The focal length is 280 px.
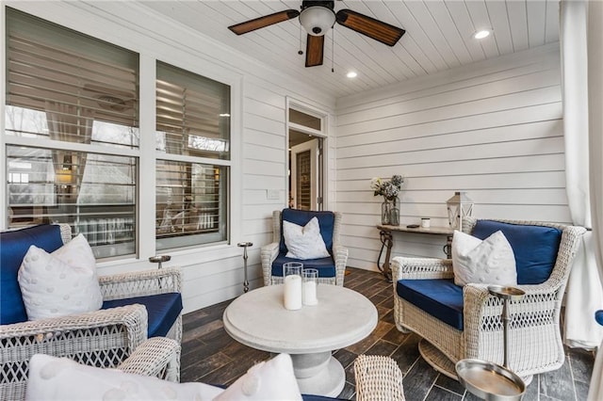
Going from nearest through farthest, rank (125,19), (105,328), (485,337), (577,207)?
(105,328), (485,337), (577,207), (125,19)

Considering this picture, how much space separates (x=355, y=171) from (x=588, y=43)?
11.0ft

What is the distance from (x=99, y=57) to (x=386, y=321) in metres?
3.37

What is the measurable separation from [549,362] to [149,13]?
394 cm

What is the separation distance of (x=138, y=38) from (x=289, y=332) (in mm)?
2708

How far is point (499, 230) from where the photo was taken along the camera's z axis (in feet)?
6.86

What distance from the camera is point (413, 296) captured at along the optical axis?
197 centimetres

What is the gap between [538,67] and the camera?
9.87 ft

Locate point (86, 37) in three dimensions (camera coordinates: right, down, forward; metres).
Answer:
(-1.71, -1.30, 2.21)

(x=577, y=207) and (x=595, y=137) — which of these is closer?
(x=595, y=137)

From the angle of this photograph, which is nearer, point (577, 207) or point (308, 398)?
point (308, 398)

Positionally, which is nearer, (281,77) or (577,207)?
(577,207)

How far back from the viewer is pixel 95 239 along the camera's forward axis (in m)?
2.27

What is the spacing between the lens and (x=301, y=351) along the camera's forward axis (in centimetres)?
124

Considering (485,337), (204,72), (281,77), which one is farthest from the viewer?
(281,77)

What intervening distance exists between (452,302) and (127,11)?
3.36 m

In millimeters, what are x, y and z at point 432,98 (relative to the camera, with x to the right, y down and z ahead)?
(1762, -1370, 3727)

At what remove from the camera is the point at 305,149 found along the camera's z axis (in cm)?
500

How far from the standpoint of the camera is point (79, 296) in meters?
1.43

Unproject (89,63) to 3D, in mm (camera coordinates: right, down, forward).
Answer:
(-1703, -1099, 2229)

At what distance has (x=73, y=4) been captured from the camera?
82.7 inches

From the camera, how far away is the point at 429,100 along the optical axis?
3756 mm

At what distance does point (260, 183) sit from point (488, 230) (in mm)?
2413
